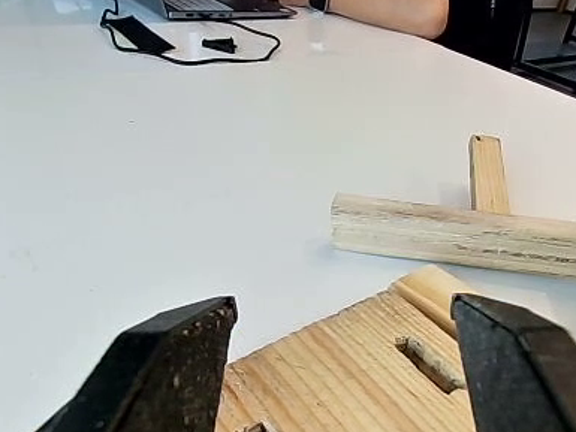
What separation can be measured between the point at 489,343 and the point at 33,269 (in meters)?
0.286

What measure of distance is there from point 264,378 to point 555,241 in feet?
0.711

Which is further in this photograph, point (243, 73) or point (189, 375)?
point (243, 73)

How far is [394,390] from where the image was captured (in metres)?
0.194

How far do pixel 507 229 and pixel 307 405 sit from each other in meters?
0.188

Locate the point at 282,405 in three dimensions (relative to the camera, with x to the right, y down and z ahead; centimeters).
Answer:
(-0.3, 8.0, 18.3)

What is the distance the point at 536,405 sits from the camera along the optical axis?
57 mm

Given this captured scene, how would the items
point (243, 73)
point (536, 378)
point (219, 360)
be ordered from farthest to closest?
point (243, 73)
point (219, 360)
point (536, 378)

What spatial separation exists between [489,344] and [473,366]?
0.42 inches

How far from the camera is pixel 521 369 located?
0.204ft

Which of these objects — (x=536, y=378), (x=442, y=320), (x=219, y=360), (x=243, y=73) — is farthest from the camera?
(x=243, y=73)

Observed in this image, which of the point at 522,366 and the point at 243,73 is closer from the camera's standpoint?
the point at 522,366

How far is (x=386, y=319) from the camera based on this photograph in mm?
232

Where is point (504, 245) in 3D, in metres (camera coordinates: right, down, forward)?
(0.146, 0.020, 0.293)

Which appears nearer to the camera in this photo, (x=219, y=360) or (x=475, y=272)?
(x=219, y=360)

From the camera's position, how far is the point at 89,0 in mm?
839

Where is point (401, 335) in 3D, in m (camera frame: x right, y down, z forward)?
(0.058, 0.061, 0.222)

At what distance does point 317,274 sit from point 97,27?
576 millimetres

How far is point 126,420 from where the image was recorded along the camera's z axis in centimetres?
5.7

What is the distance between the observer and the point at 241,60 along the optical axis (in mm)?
641

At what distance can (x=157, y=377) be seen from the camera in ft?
0.215

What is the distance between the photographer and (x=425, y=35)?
859 mm

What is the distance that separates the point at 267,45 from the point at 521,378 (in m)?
0.709
